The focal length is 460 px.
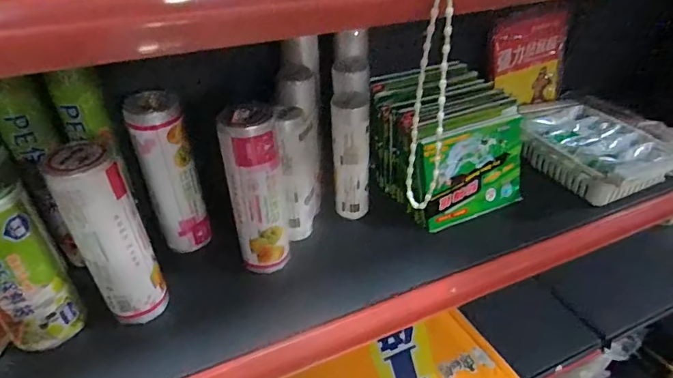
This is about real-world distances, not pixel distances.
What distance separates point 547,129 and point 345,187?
340 millimetres

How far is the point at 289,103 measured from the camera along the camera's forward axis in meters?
0.541

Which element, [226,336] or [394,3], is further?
[226,336]

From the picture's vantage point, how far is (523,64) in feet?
2.391

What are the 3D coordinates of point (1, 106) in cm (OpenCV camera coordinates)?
(-32.5, -8.0, 44.4)

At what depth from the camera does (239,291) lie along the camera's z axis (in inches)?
26.76

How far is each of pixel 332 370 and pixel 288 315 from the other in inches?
4.29

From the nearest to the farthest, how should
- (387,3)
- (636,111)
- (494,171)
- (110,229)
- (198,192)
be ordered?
(387,3) → (110,229) → (198,192) → (494,171) → (636,111)

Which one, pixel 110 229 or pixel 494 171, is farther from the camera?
pixel 494 171

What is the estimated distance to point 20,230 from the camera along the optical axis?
0.409 meters

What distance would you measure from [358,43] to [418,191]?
0.674 ft

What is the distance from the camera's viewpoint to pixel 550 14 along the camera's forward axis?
2.303 feet

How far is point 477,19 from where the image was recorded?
67.4 centimetres

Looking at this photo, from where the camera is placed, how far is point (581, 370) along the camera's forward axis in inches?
42.12

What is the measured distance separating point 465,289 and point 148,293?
362 millimetres

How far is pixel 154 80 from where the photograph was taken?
1.879ft

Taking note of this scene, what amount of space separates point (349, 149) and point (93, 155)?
28.2cm

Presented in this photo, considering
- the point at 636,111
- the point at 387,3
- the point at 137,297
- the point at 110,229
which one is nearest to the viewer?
the point at 387,3

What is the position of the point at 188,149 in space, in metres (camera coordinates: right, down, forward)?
(-0.172, -0.045, 0.529)

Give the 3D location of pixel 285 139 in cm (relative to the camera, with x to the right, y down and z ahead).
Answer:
(-5.9, -5.7, 52.8)

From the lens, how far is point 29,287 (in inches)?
17.04

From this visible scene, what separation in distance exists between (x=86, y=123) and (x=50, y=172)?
11.0 centimetres
